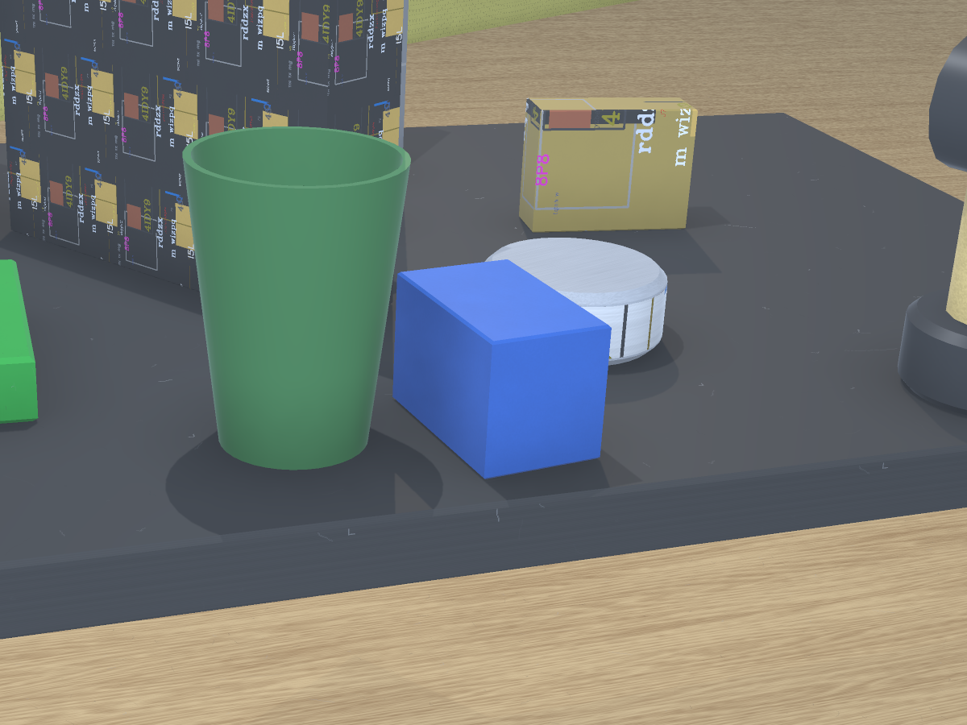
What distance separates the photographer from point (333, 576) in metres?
0.611

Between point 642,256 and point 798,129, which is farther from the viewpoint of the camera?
point 798,129

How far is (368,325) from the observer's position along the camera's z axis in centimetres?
62.8

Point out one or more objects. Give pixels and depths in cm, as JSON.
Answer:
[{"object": "block", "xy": [500, 366], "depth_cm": 62.5}]

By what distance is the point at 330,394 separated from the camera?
0.630m

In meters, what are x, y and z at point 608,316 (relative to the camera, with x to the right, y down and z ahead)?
(0.055, -0.020, 0.741)

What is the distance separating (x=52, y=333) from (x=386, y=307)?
0.637 feet

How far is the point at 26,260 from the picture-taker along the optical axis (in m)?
0.841

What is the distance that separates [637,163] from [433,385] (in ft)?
0.989

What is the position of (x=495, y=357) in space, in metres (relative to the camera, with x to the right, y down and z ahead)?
(0.005, -0.002, 0.623)

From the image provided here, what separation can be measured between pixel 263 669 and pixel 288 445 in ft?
4.091

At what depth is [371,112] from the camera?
29.86 inches

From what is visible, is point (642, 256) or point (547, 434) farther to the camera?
point (642, 256)

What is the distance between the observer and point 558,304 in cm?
66.0

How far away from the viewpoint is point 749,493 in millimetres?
664

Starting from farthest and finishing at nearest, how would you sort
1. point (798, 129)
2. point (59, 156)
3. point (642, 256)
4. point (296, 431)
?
point (798, 129), point (59, 156), point (642, 256), point (296, 431)

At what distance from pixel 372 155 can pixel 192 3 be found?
16.2cm

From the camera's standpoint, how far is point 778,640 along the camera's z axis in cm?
194.9
